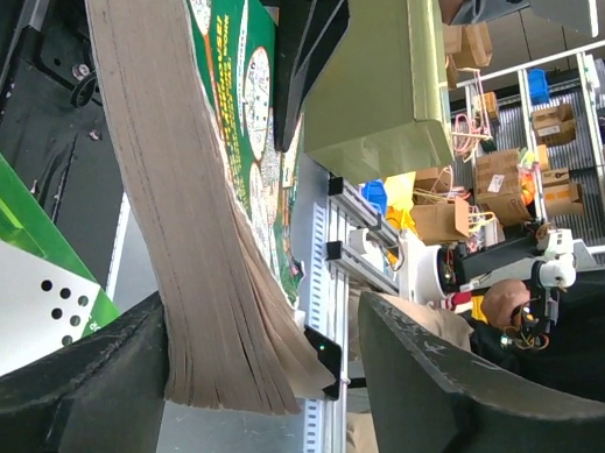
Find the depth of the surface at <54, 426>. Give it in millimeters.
64
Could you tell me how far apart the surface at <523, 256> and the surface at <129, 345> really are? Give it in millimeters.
1010
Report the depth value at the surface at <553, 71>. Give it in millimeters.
4297
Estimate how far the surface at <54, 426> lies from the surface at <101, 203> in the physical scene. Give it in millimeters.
388
